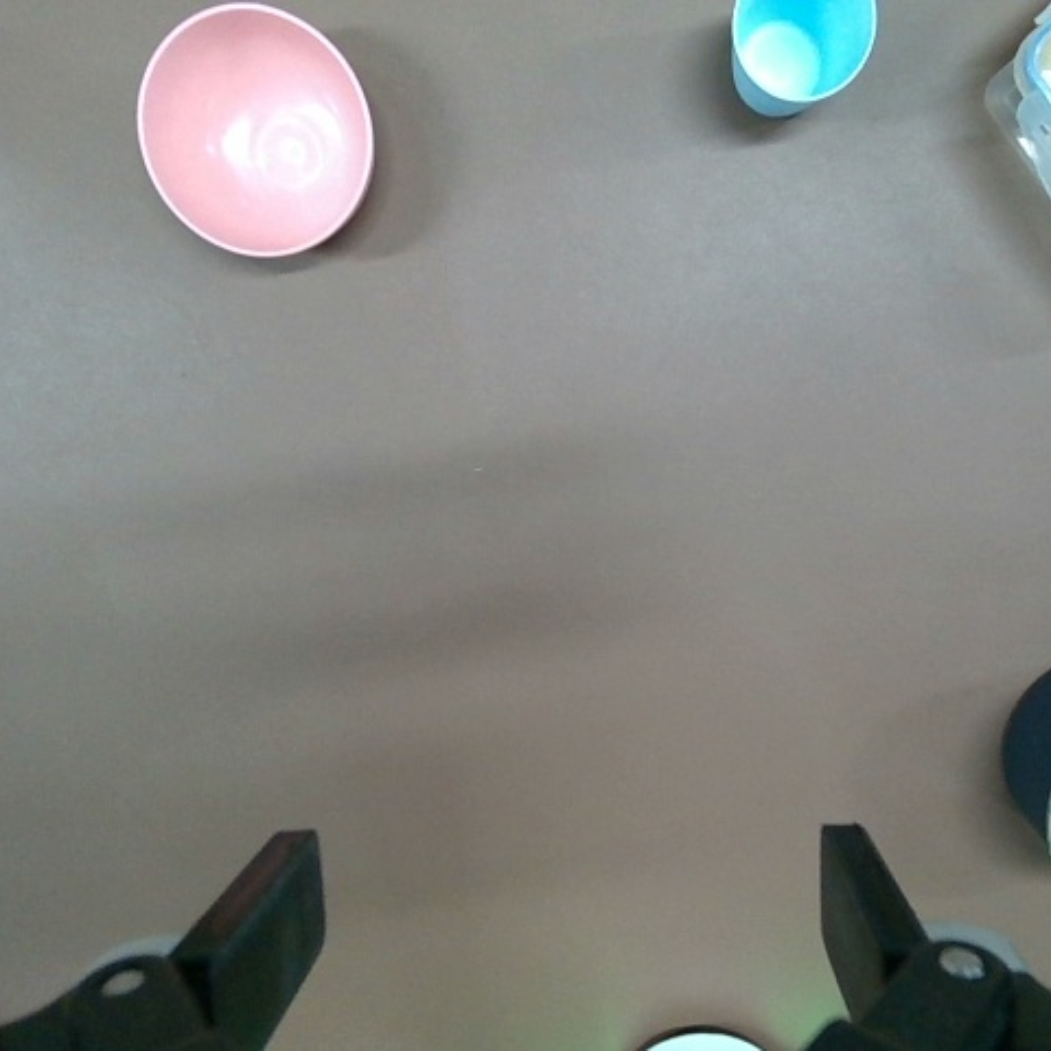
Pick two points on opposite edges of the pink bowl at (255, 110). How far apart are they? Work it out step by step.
True size ≈ 13.4 cm
Edge pixels: (174, 211), (337, 49)
Size in pixels = sqrt((337 - 174)^2 + (211 - 49)^2) = 230 px
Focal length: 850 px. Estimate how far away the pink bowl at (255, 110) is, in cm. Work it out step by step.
Depth = focal length * true size / size in pixels = 850 * 13.4 / 230 = 49.5 cm
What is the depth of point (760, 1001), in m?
0.679
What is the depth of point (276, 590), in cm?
59.6
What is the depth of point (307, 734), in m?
0.622
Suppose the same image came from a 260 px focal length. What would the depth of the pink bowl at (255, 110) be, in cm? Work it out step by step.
Depth = focal length * true size / size in pixels = 260 * 13.4 / 230 = 15.1 cm
